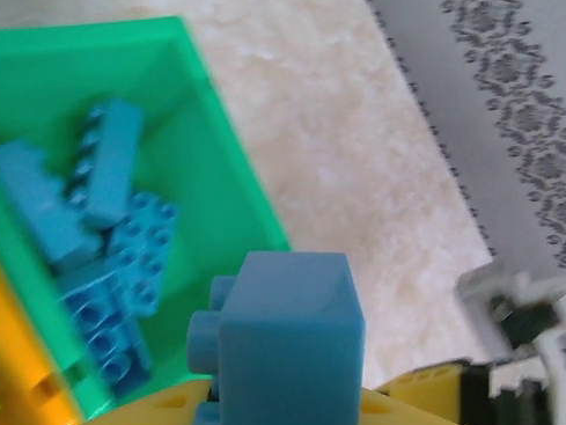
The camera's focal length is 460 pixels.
lens-to-blue brick at (x=291, y=353) distance = 58 millimetres
camera range to the green bin at (x=244, y=180) = 226 millimetres
which farther the surface at (x=7, y=305) or the surface at (x=75, y=74) = the surface at (x=75, y=74)
